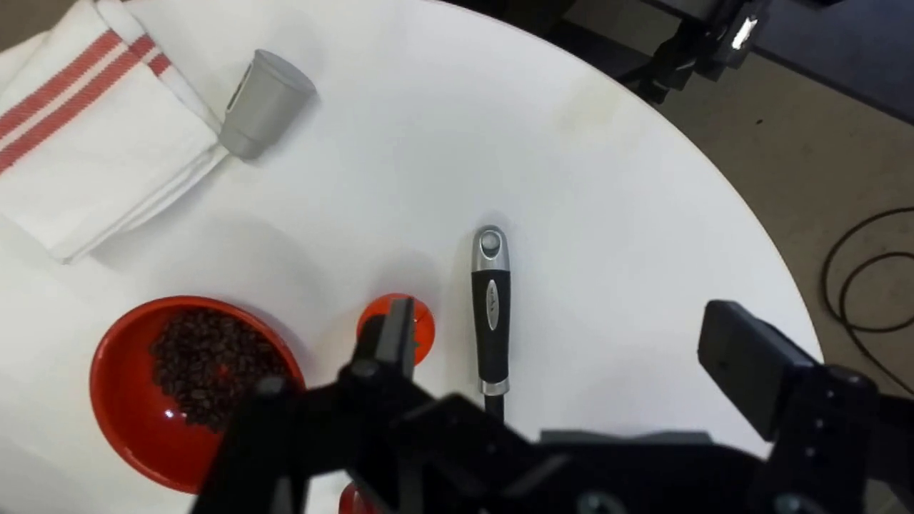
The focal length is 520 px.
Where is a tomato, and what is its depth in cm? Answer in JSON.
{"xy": [425, 333], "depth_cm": 38.6}
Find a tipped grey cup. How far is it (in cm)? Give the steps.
Position in the image: (265, 107)
Endpoints: (241, 159), (290, 63)
Size in the image = √((290 - 241)² + (159 - 63)²) = 108 px
Real size ≈ 7.8 cm
Depth = focal length × real size / size in the image = 520 × 7.8 / 108 = 37.6 cm
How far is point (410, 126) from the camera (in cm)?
39.1
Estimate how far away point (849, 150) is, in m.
1.117
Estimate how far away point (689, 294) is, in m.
0.411
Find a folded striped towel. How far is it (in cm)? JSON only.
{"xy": [108, 142], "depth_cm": 36.5}
